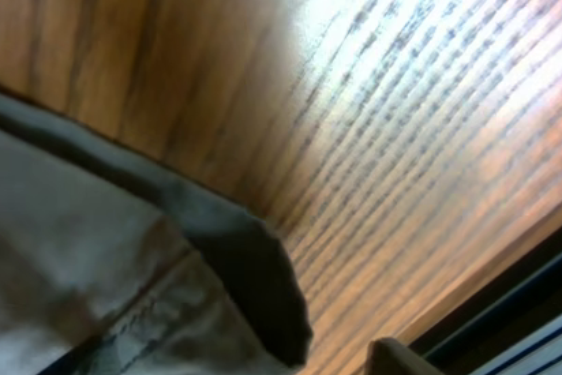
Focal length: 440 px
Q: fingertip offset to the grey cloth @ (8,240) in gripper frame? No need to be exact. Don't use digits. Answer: left five centimetres, up two centimetres, forward one centimetre
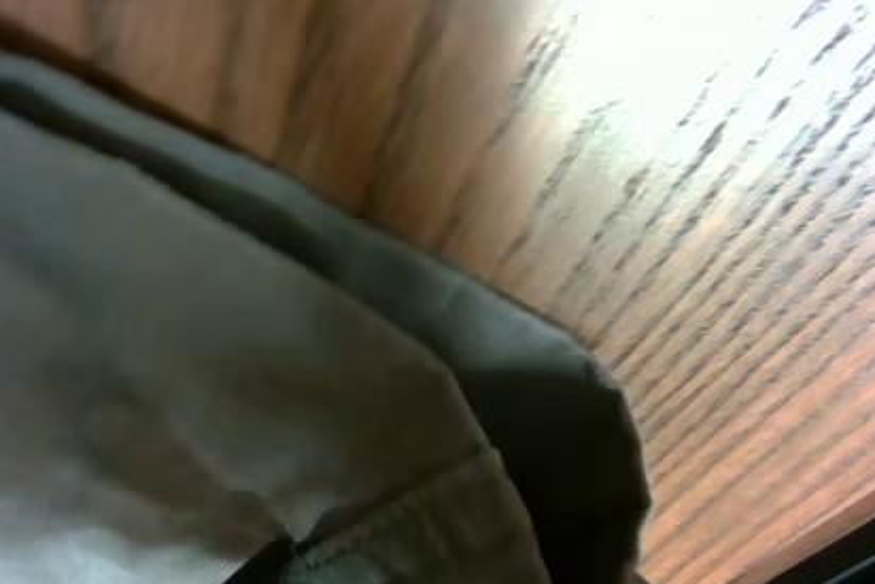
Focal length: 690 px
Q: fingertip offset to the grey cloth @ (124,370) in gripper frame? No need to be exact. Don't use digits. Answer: left four centimetres, up three centimetres, back zero centimetres
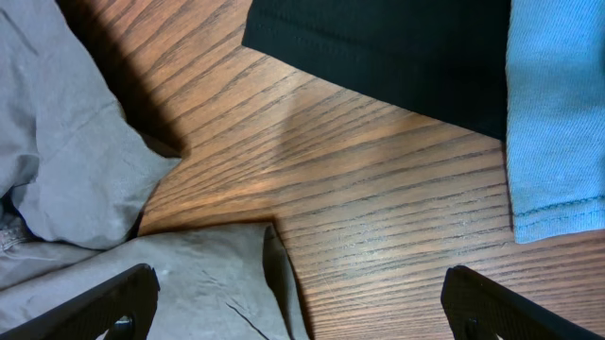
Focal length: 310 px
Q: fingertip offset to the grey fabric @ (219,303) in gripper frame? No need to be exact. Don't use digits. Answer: left six centimetres, down ten centimetres, forward eight centimetres
